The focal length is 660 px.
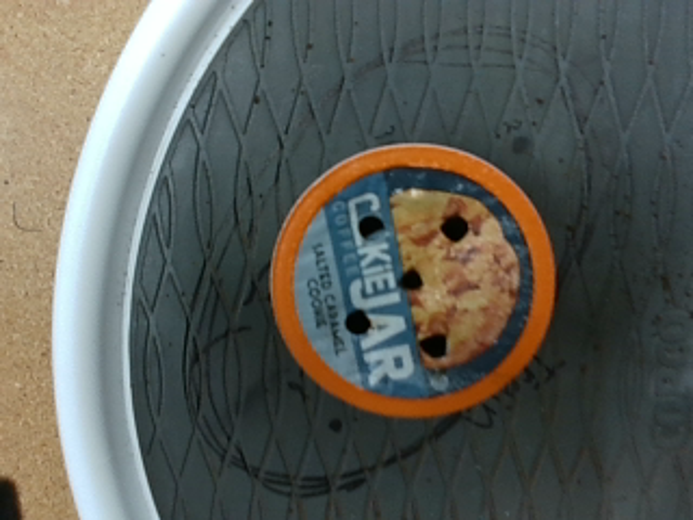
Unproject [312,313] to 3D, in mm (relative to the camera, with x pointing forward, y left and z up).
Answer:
(121, 8, -10)

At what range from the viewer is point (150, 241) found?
16.4 centimetres

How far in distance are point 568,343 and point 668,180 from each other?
4.5cm

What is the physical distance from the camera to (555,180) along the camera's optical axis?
0.517 ft

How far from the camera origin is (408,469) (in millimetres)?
171

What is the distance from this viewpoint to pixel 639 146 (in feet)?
0.511

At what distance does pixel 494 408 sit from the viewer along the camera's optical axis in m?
0.167

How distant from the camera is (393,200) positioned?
11.8 cm

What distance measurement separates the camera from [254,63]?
0.155m

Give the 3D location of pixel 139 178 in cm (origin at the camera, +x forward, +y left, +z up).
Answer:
(15.7, 5.2, 1.9)

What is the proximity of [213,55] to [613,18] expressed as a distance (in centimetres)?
9.2

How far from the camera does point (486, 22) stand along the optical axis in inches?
5.98

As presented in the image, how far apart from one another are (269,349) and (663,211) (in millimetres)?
101

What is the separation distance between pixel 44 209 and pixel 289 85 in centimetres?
23.9

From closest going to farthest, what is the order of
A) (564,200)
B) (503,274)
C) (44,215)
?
(503,274) < (564,200) < (44,215)

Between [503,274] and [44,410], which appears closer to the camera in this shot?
[503,274]

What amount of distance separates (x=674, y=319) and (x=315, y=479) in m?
0.098

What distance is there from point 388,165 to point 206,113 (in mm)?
62

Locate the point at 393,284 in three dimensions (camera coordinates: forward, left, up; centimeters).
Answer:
(12.3, -0.7, -0.5)

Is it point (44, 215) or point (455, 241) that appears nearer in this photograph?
point (455, 241)

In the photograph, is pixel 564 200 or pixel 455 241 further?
pixel 564 200

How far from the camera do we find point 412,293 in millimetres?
123

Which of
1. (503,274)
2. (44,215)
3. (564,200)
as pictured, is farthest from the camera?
(44,215)
